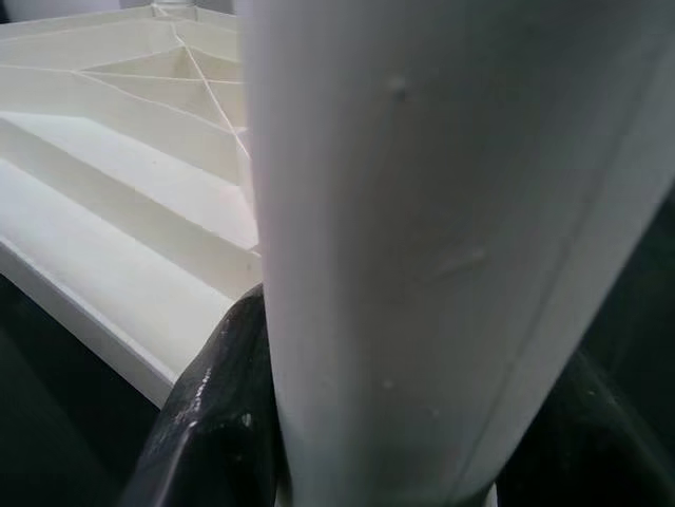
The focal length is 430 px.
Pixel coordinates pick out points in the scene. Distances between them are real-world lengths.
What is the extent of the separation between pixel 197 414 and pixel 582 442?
0.051 meters

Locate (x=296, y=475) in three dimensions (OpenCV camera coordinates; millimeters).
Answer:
(-6, 34, 63)

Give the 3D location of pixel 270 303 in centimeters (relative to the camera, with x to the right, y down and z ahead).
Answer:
(-0.9, 0.7, 5.8)

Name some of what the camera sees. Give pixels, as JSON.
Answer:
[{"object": "leg", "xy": [443, 242]}]

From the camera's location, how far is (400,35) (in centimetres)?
4.1

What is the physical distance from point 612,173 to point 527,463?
4.0 centimetres

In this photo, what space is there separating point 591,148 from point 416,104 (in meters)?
0.020

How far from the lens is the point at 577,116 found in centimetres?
4.3

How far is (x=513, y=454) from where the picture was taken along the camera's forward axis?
6.0cm

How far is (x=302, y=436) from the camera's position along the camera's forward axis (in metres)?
0.060

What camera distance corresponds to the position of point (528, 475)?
59mm

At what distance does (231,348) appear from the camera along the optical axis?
0.207 feet

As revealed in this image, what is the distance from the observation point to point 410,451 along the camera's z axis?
5.5cm

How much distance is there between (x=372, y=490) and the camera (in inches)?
2.32

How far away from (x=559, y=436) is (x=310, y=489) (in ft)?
0.118
